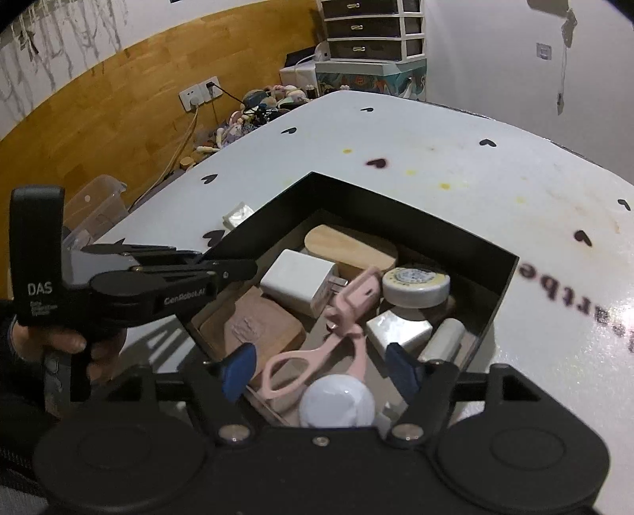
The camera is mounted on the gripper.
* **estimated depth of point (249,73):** 99.0 centimetres
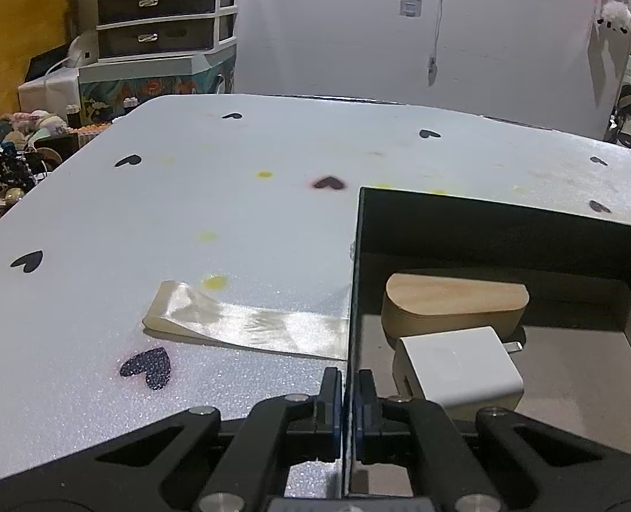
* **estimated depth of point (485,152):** 48.2 centimetres
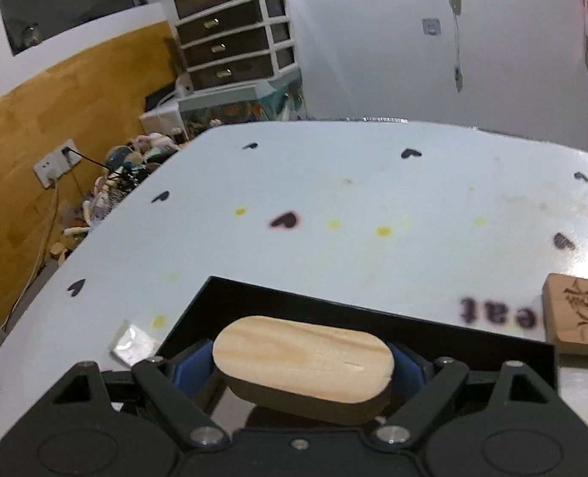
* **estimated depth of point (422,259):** 25.3 centimetres
